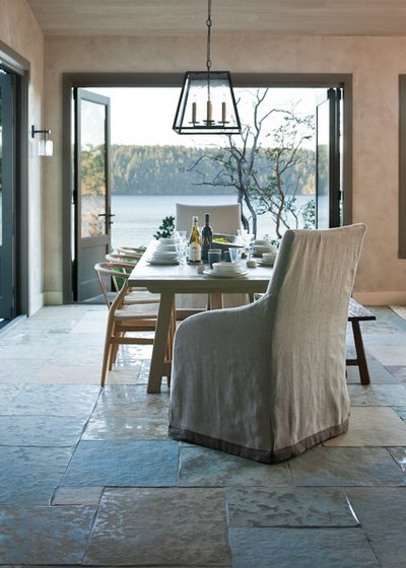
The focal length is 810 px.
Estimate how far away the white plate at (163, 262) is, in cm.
483.6
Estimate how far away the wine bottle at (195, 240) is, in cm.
490.2
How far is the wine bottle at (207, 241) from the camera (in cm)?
517.6
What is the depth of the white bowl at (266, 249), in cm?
539.5
